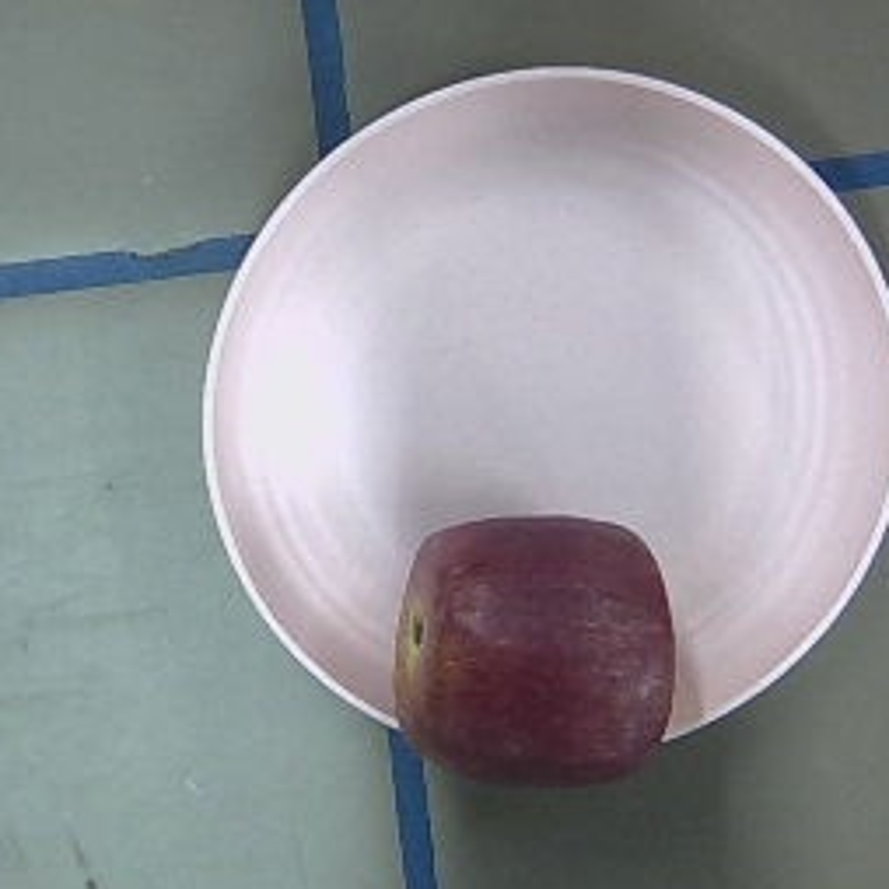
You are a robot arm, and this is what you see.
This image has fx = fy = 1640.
### will need to grip the apple, how wide is it
2.8 inches

### The apple is how far from the camera?
16.3 inches

### Camera distance of the bowl?
18.5 inches

